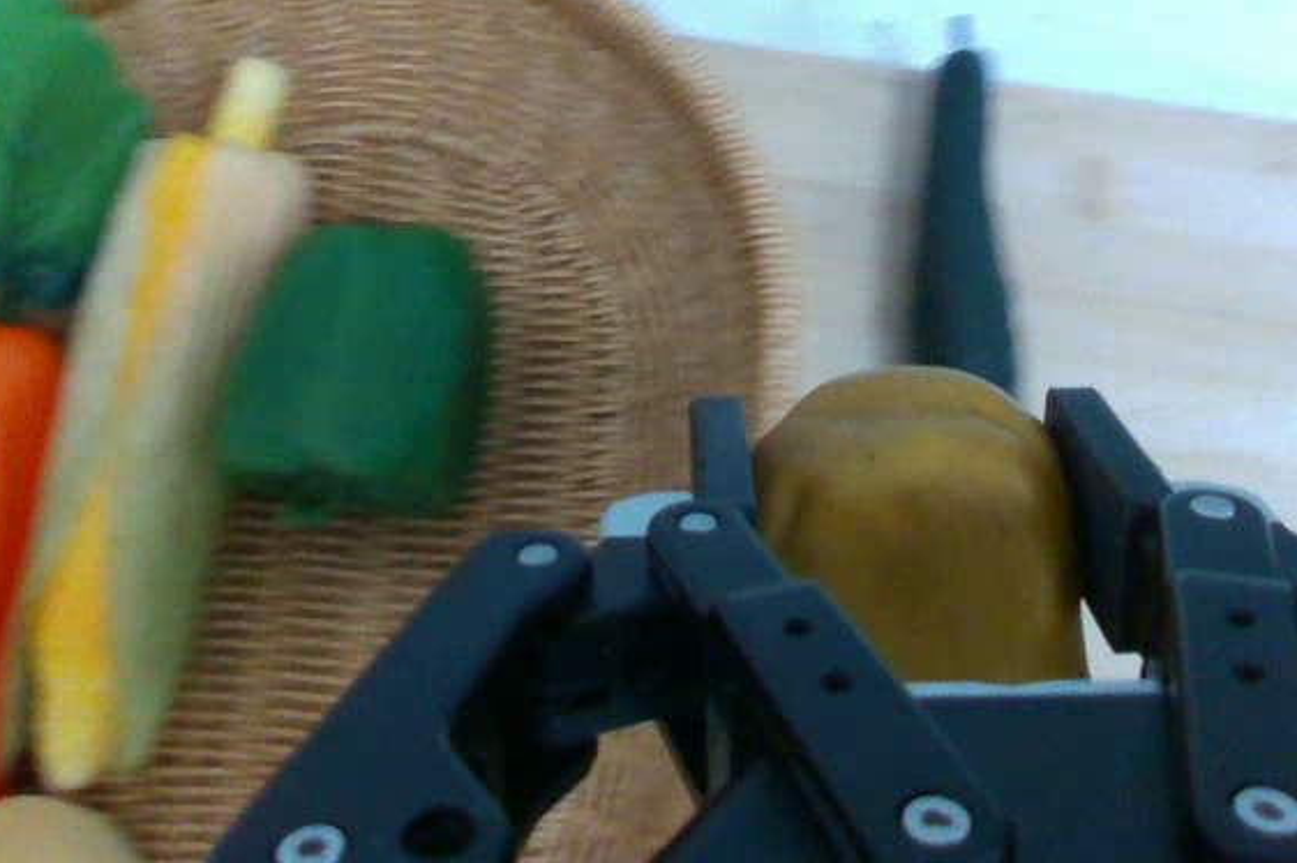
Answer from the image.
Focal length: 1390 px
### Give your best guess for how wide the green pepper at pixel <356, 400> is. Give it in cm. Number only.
6.9

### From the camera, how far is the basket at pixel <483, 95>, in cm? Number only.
43.8

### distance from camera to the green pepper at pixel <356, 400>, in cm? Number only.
36.9

